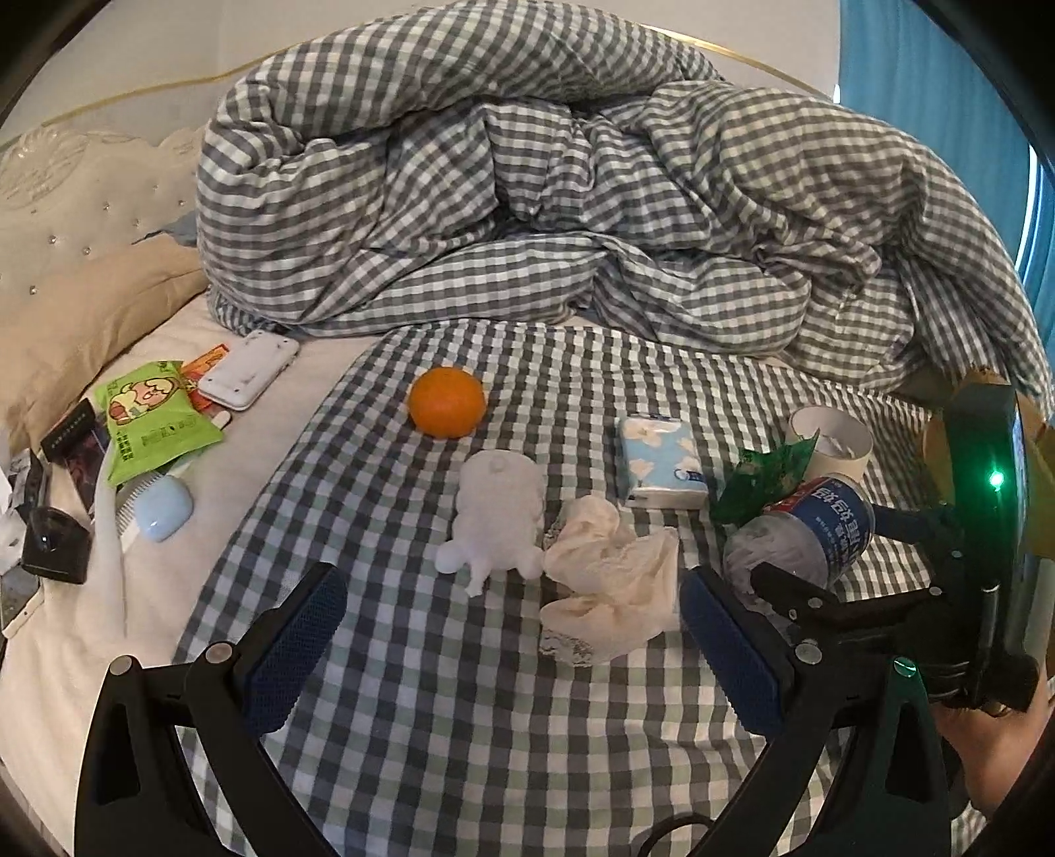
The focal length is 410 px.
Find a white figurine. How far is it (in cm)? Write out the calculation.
Location: (498, 521)
Edge pixels: (489, 576), (490, 450)
Apparent size = sqrt((490 - 489)^2 + (576 - 450)^2) = 126 px
True size: about 6.6 cm
Depth = focal length * true size / apparent size = 410 * 6.6 / 126 = 21.5 cm
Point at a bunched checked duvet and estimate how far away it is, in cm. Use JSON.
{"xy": [561, 198], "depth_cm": 34.9}
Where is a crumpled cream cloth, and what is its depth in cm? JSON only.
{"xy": [610, 581], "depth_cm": 16.2}
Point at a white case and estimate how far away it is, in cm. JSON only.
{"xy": [248, 370], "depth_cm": 31.7}
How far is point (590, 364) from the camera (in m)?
0.363
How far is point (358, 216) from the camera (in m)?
0.302
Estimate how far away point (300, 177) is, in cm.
22.2
